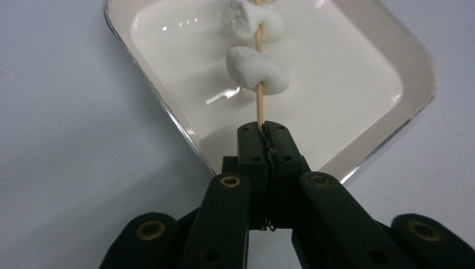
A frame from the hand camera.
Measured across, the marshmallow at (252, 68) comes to 1.4 cm.
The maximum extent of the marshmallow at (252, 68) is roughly 2.6 cm.
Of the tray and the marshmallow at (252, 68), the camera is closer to the marshmallow.
